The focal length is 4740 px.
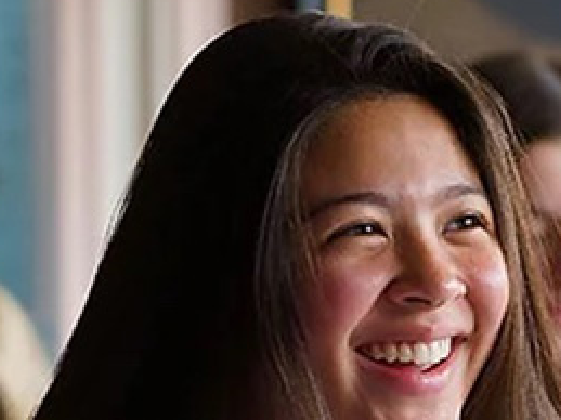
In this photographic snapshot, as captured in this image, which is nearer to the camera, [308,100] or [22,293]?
[308,100]

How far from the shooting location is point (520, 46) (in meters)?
10.0

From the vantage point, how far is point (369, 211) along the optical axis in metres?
4.07

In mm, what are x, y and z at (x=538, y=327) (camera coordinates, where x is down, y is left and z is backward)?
(109, -237, -4362)

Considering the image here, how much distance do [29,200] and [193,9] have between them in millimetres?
557

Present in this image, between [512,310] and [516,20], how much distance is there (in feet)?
18.9

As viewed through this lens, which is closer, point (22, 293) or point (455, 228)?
point (455, 228)

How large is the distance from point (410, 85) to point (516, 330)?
0.81 feet

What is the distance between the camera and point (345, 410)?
411cm

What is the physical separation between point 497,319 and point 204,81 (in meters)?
0.34

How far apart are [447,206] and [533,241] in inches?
8.5

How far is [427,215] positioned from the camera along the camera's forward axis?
4.10 m

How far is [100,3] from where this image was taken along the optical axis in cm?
944

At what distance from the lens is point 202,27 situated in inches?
381

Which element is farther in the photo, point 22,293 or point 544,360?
point 22,293

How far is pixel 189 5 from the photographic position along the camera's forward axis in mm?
9579

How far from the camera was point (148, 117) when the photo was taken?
31.3 feet

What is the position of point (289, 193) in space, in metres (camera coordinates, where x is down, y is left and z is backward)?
(-0.01, -0.01, -4.06)

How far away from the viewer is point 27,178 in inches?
368

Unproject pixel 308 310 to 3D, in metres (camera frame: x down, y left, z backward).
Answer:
(0.09, -0.02, -4.10)

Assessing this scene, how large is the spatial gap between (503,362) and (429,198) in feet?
0.88
